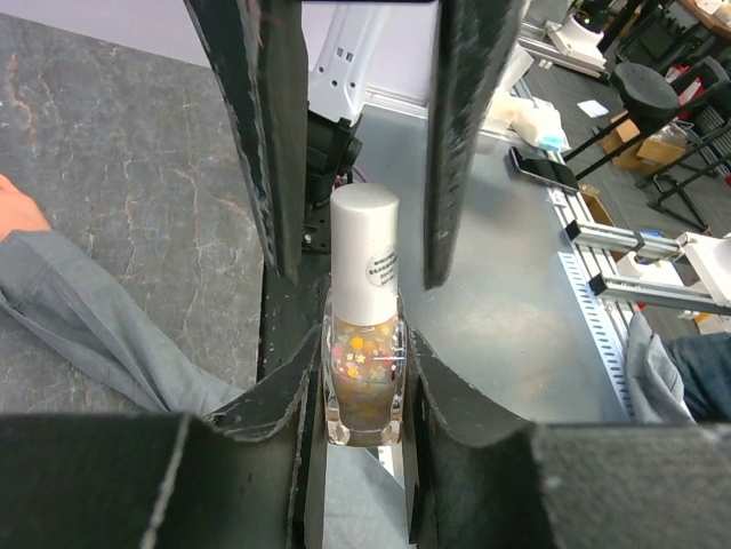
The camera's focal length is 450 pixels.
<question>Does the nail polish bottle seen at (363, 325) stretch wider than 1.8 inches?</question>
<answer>No.</answer>
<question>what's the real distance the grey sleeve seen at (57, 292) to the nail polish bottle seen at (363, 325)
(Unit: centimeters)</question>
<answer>Straight line: 38.2 centimeters.</answer>
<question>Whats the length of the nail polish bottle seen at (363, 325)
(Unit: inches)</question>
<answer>It measures roughly 2.6 inches.</answer>
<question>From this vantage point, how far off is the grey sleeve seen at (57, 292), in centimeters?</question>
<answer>37.9 centimeters or so.</answer>
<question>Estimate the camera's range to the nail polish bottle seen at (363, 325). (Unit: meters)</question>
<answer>0.107 meters.</answer>
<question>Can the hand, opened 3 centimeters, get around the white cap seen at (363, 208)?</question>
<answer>Yes.</answer>
